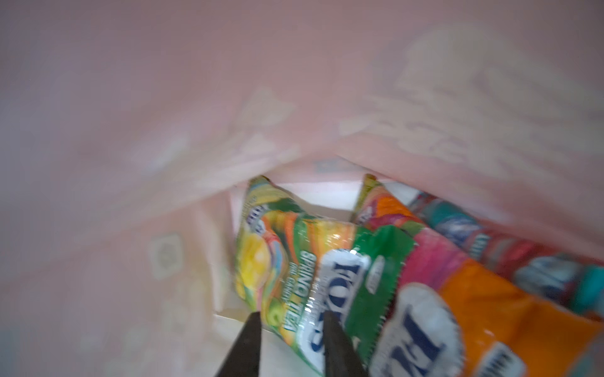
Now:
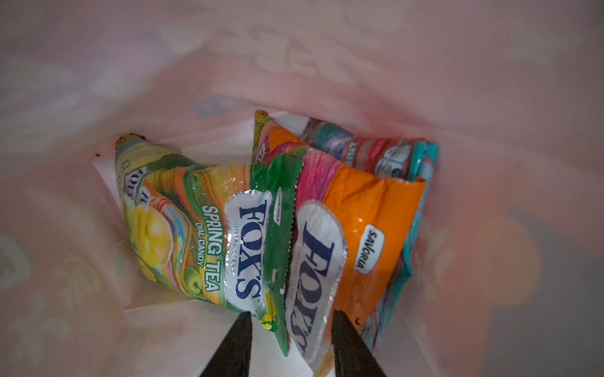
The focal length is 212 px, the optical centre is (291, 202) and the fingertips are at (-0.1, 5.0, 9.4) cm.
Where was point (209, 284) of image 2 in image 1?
[288, 322]
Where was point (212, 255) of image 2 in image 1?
[297, 296]
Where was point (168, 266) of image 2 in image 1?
[259, 291]
